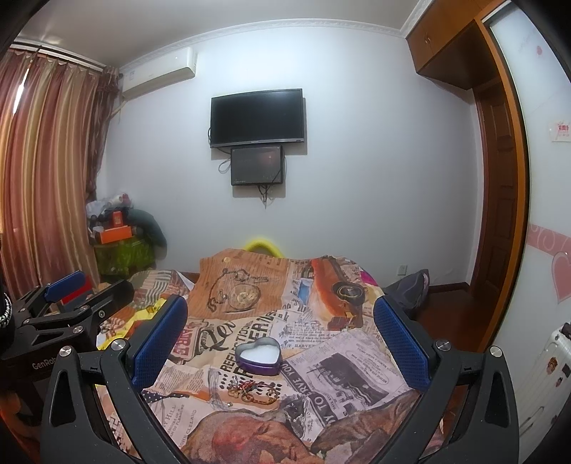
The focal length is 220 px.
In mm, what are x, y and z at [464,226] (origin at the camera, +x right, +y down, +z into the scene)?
(1734, -89, 1506)

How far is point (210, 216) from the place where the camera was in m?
1.740

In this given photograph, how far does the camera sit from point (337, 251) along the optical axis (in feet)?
5.581

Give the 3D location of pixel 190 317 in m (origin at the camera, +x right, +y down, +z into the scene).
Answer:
(-0.322, 0.296, 0.722)

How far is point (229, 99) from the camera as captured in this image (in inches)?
57.07

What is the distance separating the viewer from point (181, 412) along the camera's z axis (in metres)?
0.244

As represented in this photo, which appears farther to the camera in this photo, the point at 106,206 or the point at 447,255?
the point at 447,255

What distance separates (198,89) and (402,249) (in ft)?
7.268

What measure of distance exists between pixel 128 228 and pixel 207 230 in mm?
667

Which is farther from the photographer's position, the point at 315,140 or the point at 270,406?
the point at 315,140

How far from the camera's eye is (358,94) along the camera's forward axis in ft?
4.577

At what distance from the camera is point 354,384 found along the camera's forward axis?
1.083 feet

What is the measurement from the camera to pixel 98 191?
5.597 feet

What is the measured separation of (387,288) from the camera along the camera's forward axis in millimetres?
1547

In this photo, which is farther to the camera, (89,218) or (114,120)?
(114,120)

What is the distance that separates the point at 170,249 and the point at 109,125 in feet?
5.237

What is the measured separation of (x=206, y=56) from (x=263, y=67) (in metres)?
0.584

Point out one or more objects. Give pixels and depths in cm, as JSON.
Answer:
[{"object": "dark bag", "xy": [410, 289], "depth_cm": 139.9}]
